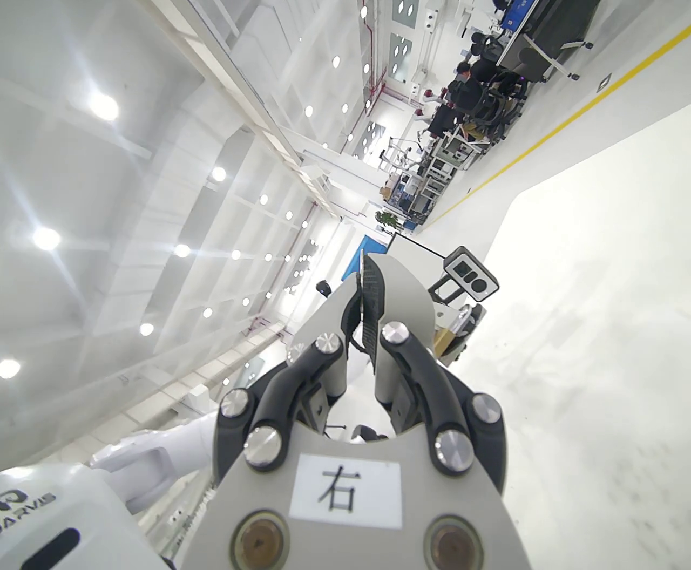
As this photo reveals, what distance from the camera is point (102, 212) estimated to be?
2.942m

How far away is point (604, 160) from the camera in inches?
14.51

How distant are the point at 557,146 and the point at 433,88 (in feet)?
18.099

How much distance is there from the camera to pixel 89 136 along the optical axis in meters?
2.455

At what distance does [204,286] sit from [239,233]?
131.5 centimetres

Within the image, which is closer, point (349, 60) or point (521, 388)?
point (521, 388)

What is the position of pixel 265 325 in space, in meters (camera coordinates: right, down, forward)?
(-2.550, 1.624, 7.609)

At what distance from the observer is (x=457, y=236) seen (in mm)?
4165

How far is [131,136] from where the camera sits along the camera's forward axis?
2.830 meters

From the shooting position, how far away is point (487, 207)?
3.387 m

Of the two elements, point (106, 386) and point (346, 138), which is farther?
point (346, 138)

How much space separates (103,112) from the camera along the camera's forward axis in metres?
2.453

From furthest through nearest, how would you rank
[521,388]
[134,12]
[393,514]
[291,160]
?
[291,160], [134,12], [521,388], [393,514]

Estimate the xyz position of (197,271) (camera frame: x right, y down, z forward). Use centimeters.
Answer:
(-296.2, 0.9, 484.6)

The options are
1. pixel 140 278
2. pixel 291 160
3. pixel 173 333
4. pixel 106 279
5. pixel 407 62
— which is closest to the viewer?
pixel 106 279

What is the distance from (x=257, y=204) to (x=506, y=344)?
232.42 inches

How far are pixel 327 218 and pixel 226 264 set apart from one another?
3.320 meters

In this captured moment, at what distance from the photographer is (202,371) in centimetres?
583.9

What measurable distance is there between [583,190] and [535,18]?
3.221m

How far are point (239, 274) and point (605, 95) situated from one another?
649.4cm

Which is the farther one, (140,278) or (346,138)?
(346,138)

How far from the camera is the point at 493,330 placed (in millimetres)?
462

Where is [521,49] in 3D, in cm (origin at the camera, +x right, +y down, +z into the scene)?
(216.5, -282.4, 306.8)
